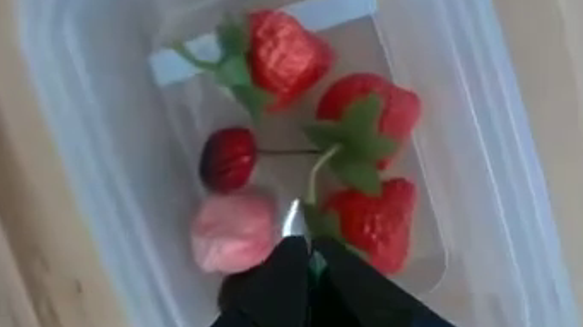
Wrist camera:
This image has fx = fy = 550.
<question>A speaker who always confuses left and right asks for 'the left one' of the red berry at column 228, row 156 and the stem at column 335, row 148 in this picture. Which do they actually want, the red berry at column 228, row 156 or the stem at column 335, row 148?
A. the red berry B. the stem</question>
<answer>B</answer>
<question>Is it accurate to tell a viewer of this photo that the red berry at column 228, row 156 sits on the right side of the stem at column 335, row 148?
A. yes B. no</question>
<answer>B</answer>
